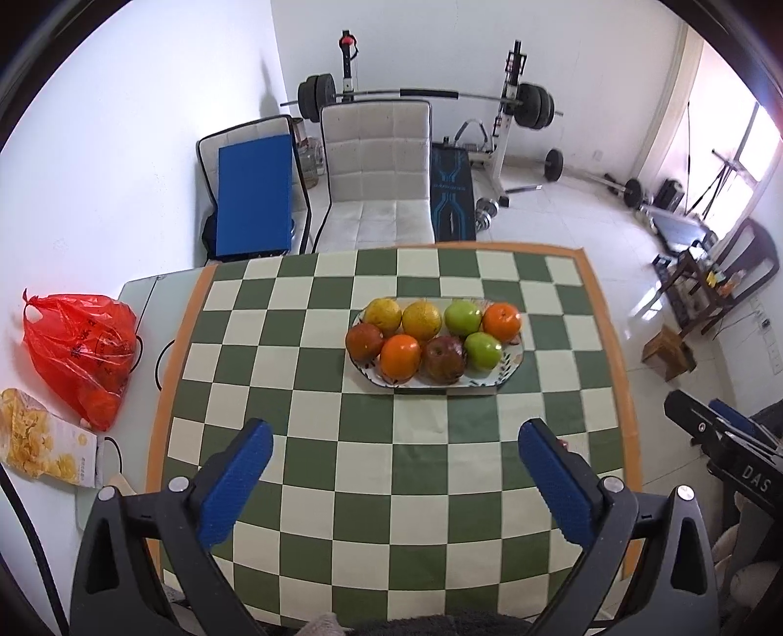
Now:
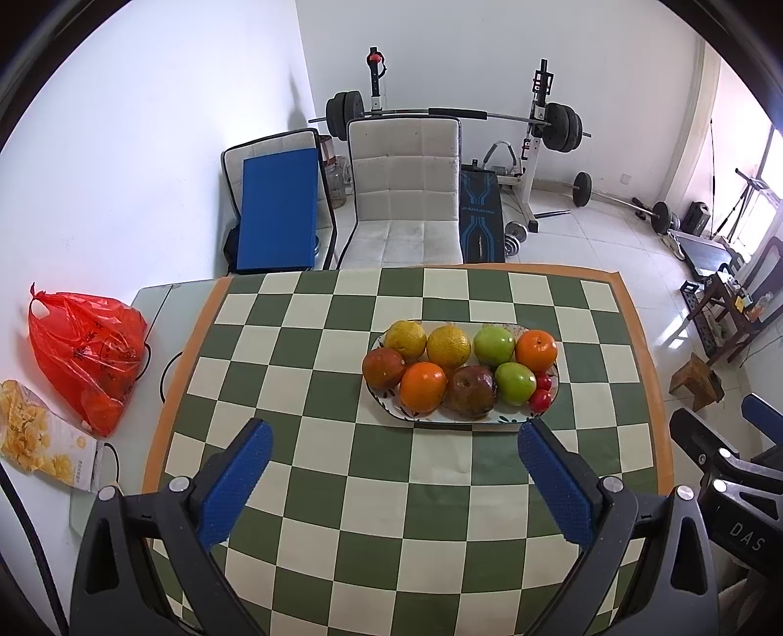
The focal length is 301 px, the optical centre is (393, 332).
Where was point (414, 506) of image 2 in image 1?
[399, 465]
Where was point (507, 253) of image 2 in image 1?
[478, 228]
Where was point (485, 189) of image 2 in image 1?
[456, 166]
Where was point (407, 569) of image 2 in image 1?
[397, 524]
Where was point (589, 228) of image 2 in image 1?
[560, 204]
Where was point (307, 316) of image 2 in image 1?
[290, 298]
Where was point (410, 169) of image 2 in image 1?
[382, 151]
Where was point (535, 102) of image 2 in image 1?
[507, 82]
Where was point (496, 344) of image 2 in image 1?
[465, 317]
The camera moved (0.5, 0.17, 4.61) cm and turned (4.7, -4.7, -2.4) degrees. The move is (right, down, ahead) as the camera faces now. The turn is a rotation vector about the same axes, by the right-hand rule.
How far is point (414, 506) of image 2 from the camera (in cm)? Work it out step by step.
Match in image 1: (399, 465)
Lens distortion: too large to triangulate
Depth ≈ 32.7 cm
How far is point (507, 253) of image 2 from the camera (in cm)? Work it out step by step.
Match in image 1: (478, 228)
Lens distortion: too large to triangulate
Depth ≈ 151.5 cm
